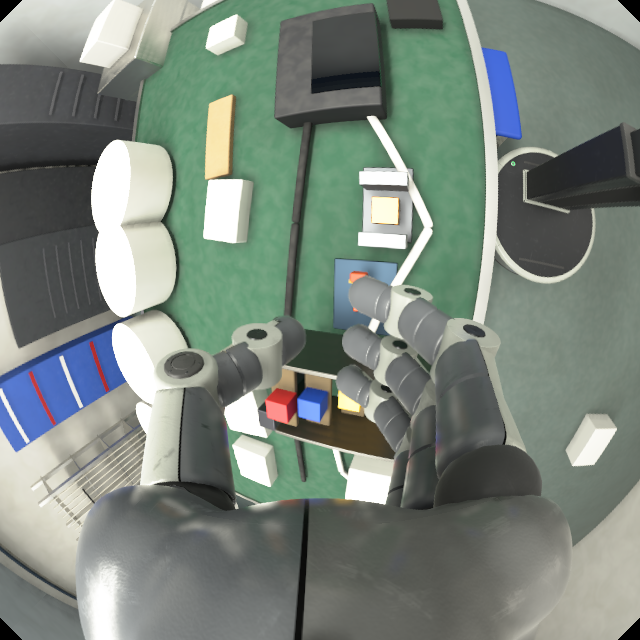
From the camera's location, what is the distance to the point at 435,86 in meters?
0.414

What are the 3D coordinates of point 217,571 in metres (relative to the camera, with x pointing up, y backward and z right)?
(-0.028, -0.018, -0.011)

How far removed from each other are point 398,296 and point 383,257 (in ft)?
1.735

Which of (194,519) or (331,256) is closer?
(194,519)

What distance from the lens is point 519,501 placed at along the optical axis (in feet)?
0.089

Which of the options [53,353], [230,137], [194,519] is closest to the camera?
[194,519]

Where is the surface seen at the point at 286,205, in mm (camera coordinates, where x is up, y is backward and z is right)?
(306, -655, -90)

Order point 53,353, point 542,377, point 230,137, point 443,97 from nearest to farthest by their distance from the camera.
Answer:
point 443,97 < point 230,137 < point 542,377 < point 53,353

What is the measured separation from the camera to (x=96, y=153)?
141.3 centimetres

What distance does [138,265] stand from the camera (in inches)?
27.17

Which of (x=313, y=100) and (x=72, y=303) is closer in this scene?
(x=313, y=100)

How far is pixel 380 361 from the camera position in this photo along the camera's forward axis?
0.448 feet

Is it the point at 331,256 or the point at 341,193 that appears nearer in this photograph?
the point at 341,193

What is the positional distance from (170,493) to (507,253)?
46.91 inches

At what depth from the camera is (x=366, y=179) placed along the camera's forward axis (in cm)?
47.6

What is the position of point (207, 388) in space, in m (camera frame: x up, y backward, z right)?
(-0.027, -0.095, -0.044)

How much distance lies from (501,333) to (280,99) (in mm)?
1440

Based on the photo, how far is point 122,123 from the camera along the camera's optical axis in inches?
45.43

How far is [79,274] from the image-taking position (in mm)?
1631

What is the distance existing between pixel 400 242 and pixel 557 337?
1344 mm

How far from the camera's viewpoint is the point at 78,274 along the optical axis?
162.1 centimetres

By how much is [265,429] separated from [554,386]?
1.669m

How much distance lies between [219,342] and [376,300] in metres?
0.874
